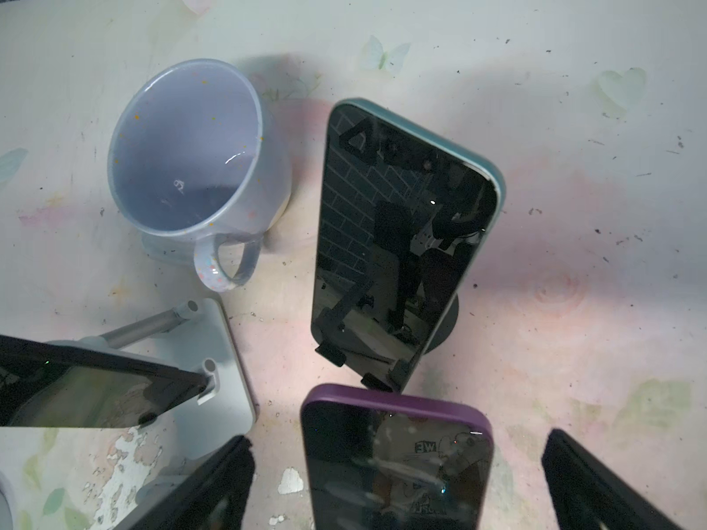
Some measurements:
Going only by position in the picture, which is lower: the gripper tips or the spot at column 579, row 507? The spot at column 579, row 507 is lower in the picture.
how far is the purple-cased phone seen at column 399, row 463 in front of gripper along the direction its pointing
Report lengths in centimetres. About 0.8 cm, forward only.
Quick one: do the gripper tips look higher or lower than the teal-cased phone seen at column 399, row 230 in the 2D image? In the 2D image, the gripper tips appear lower than the teal-cased phone seen at column 399, row 230.
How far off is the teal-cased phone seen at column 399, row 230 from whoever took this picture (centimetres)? Approximately 12.3 cm.
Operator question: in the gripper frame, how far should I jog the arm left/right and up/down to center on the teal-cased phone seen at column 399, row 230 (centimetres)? Move 0.4 cm right and 4.8 cm up.
